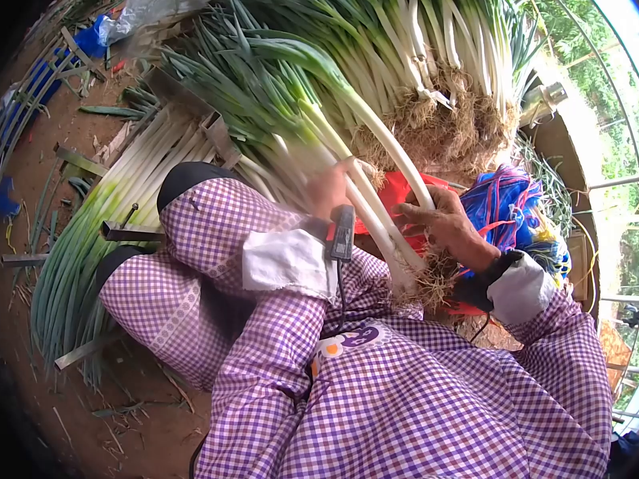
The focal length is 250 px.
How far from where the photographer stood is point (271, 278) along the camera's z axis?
0.28m

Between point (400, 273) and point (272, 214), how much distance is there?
0.20m

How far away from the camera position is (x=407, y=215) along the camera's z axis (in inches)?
13.39

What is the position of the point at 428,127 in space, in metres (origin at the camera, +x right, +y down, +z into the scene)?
(0.290, -0.300, 0.562)

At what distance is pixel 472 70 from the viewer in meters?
0.49

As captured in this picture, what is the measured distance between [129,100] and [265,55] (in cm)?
81.7

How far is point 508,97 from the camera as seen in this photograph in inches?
19.68

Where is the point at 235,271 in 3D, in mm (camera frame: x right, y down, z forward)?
(-109, 41, 307)

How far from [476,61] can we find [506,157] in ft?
2.04

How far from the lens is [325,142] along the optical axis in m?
0.44

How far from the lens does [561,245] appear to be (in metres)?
0.65

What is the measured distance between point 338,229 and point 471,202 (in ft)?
1.80

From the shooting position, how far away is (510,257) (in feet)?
0.84

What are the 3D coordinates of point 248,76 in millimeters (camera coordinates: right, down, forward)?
(-197, -432, 533)

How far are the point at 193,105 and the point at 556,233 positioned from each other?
1.35 m

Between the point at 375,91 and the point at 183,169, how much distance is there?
0.55 meters

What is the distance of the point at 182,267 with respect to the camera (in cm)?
32.0

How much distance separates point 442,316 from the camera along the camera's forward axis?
0.93m
